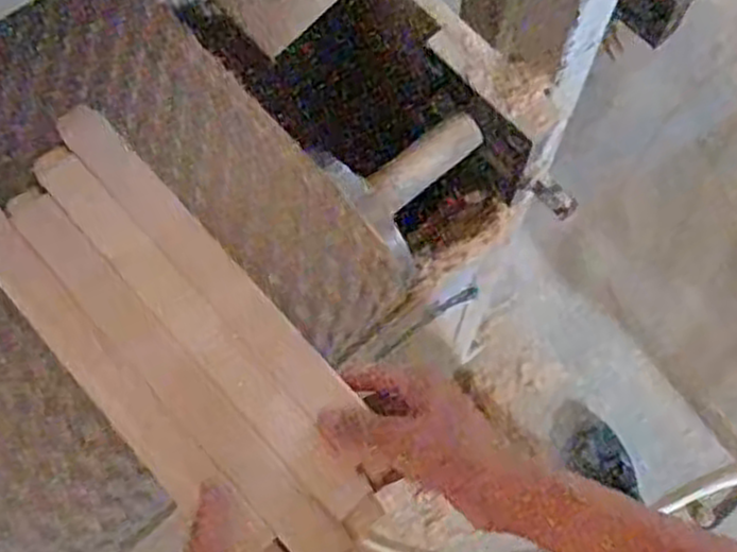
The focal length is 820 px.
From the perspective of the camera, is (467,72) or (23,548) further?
(467,72)

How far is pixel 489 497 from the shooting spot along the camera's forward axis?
55.69 inches

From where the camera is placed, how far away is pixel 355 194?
599 mm

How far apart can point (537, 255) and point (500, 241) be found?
7.5cm

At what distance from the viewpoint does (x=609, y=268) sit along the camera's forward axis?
1.56 m

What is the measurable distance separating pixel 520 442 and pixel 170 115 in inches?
40.45

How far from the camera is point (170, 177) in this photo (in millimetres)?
585

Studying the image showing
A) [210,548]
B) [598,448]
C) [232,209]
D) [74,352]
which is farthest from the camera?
[598,448]

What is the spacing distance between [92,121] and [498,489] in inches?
41.48

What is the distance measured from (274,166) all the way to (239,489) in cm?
22.8

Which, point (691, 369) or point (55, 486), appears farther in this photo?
point (691, 369)

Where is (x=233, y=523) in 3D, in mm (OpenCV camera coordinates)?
(-78, 143, 484)

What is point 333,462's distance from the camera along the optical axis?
1.653 feet

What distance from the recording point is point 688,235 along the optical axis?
154.5 centimetres

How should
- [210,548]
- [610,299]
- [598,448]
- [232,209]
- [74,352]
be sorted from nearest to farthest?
1. [210,548]
2. [74,352]
3. [232,209]
4. [598,448]
5. [610,299]

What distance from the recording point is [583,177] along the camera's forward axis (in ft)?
5.11

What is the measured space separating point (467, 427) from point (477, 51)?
2.989ft

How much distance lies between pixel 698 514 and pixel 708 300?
1.288 ft

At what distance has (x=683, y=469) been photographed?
4.618ft

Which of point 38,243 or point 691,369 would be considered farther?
point 691,369

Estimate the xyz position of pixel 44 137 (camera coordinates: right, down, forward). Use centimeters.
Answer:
(-22.7, -9.8, 58.7)

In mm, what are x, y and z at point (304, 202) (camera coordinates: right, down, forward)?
(-45, -53, 586)

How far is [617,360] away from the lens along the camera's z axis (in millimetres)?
1480
